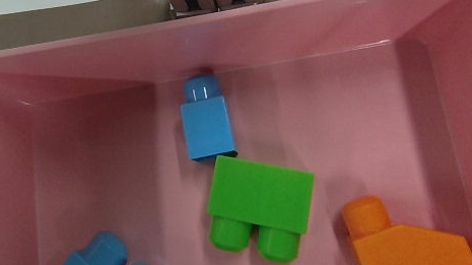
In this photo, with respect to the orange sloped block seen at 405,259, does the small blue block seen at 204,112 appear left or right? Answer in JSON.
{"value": "left"}
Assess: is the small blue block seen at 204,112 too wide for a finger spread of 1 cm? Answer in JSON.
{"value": true}
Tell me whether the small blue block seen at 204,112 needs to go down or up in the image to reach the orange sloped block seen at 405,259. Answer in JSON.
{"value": "down"}
